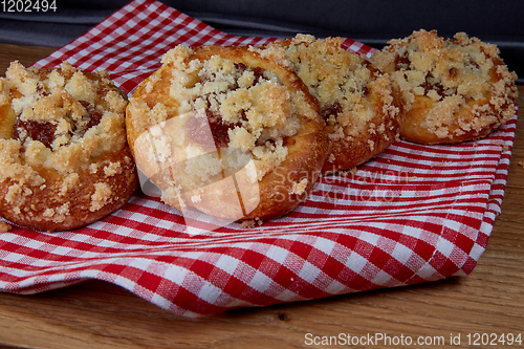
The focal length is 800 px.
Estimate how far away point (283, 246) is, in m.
0.390
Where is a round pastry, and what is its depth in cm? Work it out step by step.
Pixel: (226, 133)
Endpoints: (132, 97), (319, 169)
Size in the image = √((319 − 132)² + (169 − 97)²) = 200 px
True size ≈ 10.5 cm
Depth = focal length × true size ÷ size in the image = 800 × 10.5 ÷ 200 = 42.0 cm
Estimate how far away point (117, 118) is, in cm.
43.1
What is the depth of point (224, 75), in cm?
43.3
